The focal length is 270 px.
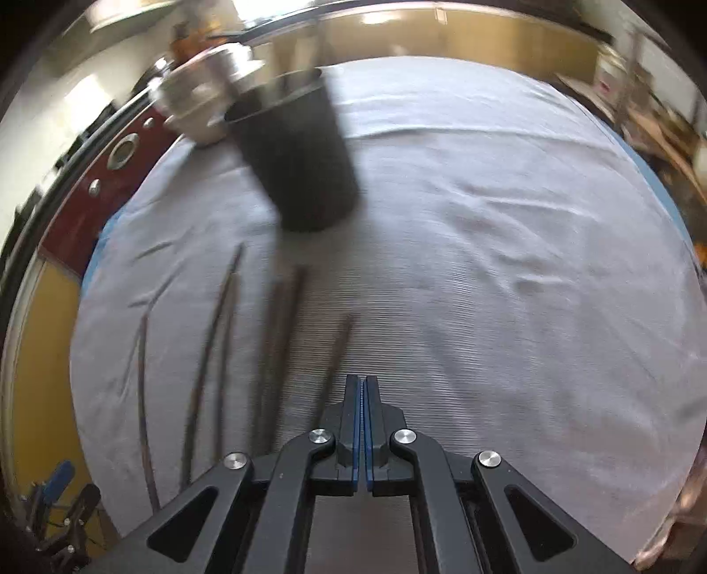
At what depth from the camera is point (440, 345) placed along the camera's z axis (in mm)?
141

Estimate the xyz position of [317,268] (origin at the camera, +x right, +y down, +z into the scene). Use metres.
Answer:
(-0.027, -0.029, 0.178)

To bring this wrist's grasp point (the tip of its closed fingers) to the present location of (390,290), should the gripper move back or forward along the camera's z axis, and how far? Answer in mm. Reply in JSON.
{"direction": "forward", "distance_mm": 31}

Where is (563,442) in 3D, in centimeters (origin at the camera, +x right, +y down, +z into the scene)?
(11.0, 7.1, 10.2)

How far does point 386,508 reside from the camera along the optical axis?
11.2 centimetres

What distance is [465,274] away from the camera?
0.502 ft

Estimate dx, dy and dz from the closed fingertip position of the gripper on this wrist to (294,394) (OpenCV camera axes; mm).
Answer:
(-37, 11, 18)

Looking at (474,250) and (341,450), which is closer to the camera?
(341,450)

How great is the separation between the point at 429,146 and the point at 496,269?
14.0cm

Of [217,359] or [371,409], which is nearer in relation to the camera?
[371,409]

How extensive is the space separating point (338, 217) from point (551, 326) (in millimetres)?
158

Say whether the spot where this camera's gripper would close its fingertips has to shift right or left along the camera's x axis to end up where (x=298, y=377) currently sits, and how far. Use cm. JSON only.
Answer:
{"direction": "left", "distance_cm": 3.5}

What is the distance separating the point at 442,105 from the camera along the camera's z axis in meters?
0.24

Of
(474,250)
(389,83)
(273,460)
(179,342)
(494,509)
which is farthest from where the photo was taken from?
(389,83)

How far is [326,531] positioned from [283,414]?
0.240 ft

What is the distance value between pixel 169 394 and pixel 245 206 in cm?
17.9

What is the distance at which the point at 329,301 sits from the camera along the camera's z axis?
0.17m

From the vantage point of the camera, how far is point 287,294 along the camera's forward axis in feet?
0.57

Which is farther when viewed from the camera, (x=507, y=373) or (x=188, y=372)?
(x=188, y=372)

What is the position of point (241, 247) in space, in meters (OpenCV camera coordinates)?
(-0.096, -0.053, 0.204)

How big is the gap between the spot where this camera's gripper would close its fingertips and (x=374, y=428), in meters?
0.04

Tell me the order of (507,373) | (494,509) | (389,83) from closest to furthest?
(494,509), (507,373), (389,83)

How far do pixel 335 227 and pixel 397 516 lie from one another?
0.19 metres

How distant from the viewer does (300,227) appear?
0.19m

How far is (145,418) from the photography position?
162 mm

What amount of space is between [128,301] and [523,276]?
368 mm

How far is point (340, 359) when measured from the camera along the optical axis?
0.15m
